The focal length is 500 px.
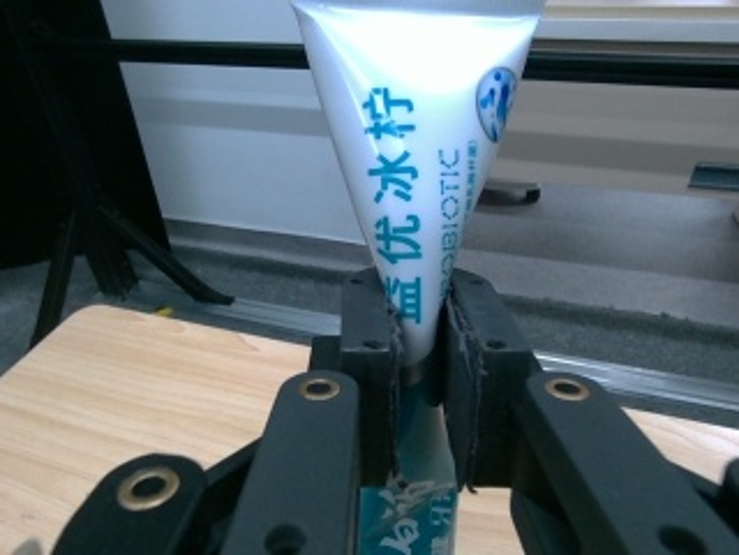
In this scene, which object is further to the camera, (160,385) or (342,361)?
(160,385)

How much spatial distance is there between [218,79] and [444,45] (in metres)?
1.381

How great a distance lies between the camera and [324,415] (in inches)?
2.57

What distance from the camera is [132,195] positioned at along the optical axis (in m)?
1.465

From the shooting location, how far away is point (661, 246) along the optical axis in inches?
62.37

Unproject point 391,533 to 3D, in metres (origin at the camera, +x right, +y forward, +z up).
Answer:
(0.004, 0.099, -0.050)

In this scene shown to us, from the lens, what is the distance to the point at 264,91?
1.293 m

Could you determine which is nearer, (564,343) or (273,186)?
(564,343)

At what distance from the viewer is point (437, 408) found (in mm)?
95

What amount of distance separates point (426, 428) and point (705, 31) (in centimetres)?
120.2

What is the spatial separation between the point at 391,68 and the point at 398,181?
1.7cm

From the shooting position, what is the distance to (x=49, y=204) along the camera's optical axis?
4.691 ft

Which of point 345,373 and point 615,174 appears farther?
point 615,174

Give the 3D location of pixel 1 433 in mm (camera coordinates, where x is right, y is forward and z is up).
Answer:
(-303, 409, -128)

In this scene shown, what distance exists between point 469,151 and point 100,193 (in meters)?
1.463

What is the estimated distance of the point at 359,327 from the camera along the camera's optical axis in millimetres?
82

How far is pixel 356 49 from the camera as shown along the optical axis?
7.4cm

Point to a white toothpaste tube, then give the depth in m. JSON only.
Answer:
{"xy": [414, 149], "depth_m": 0.078}
